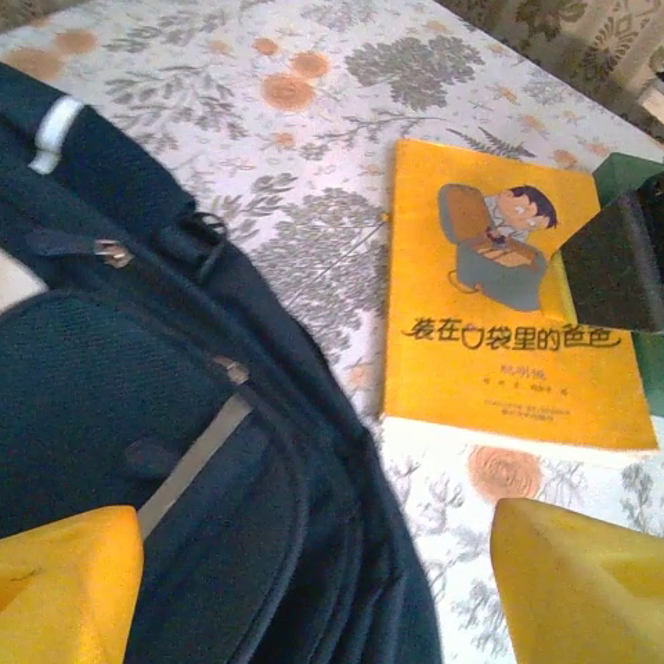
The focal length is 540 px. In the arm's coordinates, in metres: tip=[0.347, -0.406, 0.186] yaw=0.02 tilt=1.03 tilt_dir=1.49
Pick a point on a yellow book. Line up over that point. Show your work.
Yellow book: at (484, 370)
Spot straight below the gripper: (267, 597)
Offset right in the picture: about 0.118 m
Offset up in the picture: about 0.119 m
Picture right, in the arm's axes = (cos(yaw), sin(yaw)) = (cos(0.02), sin(0.02)) = (1.000, 0.020)
Picture up, in the arm's axes = (-sin(yaw), cos(yaw)) = (-0.020, 1.000)
Move = offset right * picture right + offset up * picture up = 0.118 * (1.000, 0.020) + 0.119 * (-0.020, 1.000) = (0.116, 0.121) m
Target = tip + move = (0.347, -0.406) + (0.116, 0.121) = (0.463, -0.285) m
Distance to move = sqrt(0.116^2 + 0.121^2) = 0.168 m
Lined up before moving (within 0.02 m)? 0.168 >= 0.02, so no
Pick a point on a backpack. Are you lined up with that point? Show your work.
Backpack: at (75, 352)
Spot straight below the gripper: (267, 597)
Offset right in the picture: about -0.080 m
Offset up in the picture: about 0.090 m
Picture right, in the arm's axes = (cos(yaw), sin(yaw)) = (cos(0.02), sin(0.02)) = (1.000, 0.020)
Picture up, in the arm's axes = (-sin(yaw), cos(yaw)) = (-0.020, 1.000)
Move = offset right * picture right + offset up * picture up = -0.080 * (1.000, 0.020) + 0.090 * (-0.020, 1.000) = (-0.082, 0.088) m
Target = tip + move = (0.347, -0.406) + (-0.082, 0.088) = (0.265, -0.318) m
Distance to move = sqrt((-0.082)^2 + 0.088^2) = 0.120 m
Lined up (within 0.02 m)? 0.120 >= 0.02, so no
